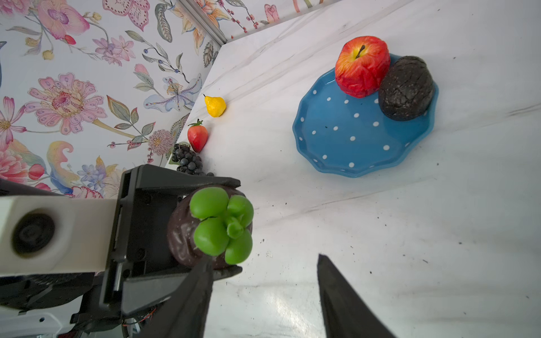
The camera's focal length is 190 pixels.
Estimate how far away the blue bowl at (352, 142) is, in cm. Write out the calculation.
True size ≈ 18.9 cm
Edges: (296, 116), (427, 134)
Size in pixels = √((427 − 296)² + (134 − 116)²) = 132 px
Distance from the camera = focal length × true size ÷ size in pixels = 190 × 18.9 ÷ 132 = 27.2 cm
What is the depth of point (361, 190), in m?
0.265
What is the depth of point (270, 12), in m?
0.572
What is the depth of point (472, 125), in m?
0.218
